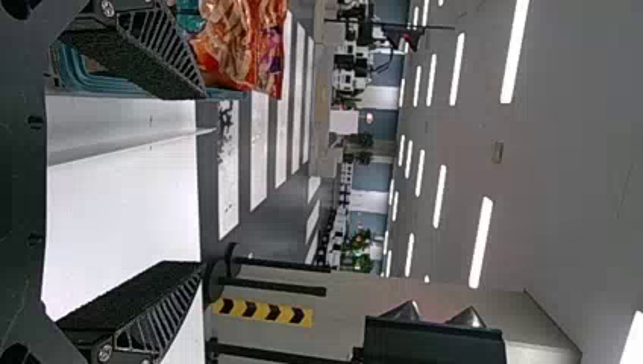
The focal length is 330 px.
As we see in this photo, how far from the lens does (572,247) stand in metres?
2.443

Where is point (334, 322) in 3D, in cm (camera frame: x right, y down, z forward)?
(9.6, 108.2, 249.8)

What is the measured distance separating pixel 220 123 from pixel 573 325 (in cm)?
298.1

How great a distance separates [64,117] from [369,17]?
9.667 metres

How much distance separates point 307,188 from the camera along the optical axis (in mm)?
6765

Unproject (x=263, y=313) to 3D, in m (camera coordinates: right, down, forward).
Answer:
(-0.454, 1.030, 2.542)

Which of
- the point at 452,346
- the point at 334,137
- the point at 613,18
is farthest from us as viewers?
the point at 334,137

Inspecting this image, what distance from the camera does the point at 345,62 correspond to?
8.811 m

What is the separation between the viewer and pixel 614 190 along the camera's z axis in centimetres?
209.1

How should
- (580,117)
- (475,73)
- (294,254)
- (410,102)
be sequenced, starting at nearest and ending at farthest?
(580,117)
(475,73)
(294,254)
(410,102)

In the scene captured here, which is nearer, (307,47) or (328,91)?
(307,47)

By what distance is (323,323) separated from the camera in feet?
8.201

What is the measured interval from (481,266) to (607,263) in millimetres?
2055

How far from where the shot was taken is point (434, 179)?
7067mm

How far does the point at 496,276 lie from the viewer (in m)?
3.651

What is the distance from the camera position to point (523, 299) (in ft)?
9.436

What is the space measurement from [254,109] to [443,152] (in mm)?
4536

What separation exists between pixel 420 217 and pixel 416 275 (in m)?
1.384

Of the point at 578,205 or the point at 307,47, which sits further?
the point at 307,47

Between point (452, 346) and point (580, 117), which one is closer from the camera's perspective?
point (452, 346)

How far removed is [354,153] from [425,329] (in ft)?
40.618

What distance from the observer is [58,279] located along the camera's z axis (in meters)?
0.370

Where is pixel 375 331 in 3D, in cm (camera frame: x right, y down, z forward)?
(28.6, 80.7, 174.9)
